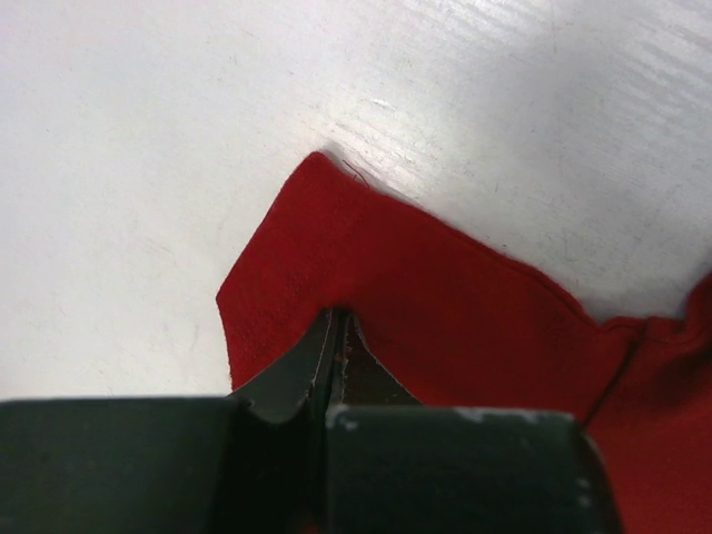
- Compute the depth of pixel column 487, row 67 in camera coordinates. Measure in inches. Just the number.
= 4
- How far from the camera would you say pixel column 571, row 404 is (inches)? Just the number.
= 5
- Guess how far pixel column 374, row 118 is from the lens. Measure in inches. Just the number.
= 5
